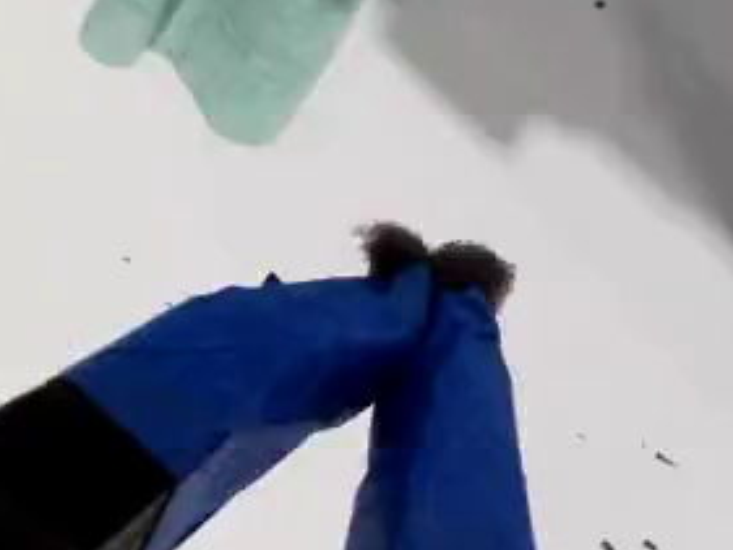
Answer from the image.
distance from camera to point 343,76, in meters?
~0.236 m
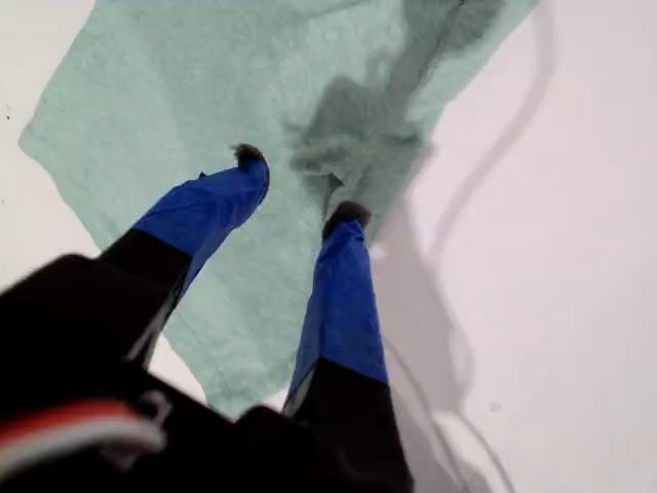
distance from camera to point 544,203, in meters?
~0.269 m
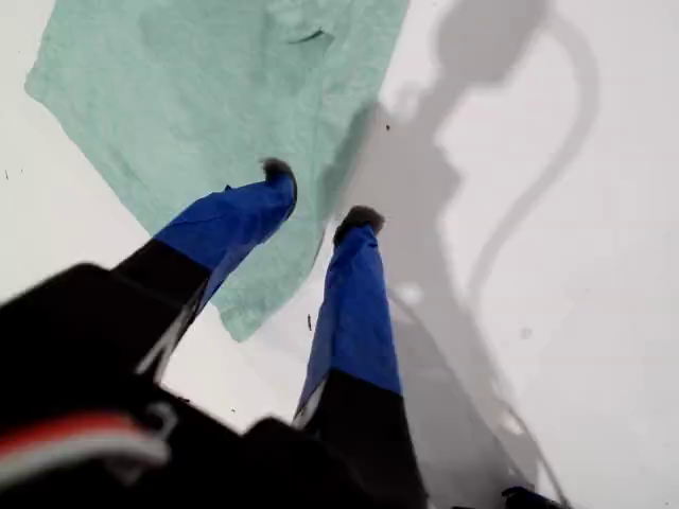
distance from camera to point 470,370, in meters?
~0.318 m
